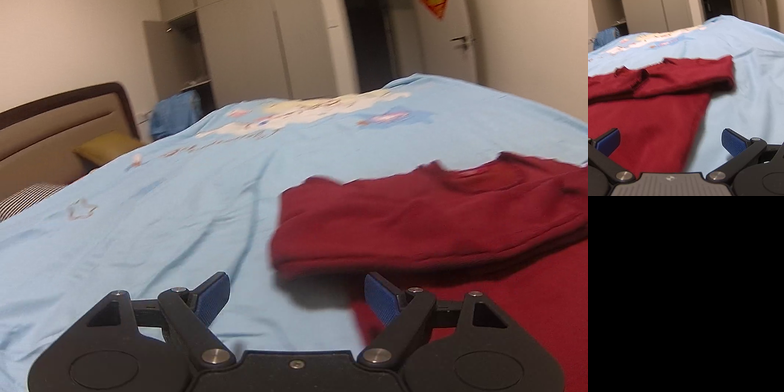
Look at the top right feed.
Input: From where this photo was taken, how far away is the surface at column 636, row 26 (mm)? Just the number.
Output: 2891
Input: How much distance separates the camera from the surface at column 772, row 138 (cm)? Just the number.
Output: 16.3
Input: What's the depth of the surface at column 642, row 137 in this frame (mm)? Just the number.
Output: 200
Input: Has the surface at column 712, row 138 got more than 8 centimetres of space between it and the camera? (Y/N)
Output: Y
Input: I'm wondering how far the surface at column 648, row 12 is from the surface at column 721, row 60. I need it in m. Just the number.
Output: 2.948
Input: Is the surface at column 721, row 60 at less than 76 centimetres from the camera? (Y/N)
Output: Y
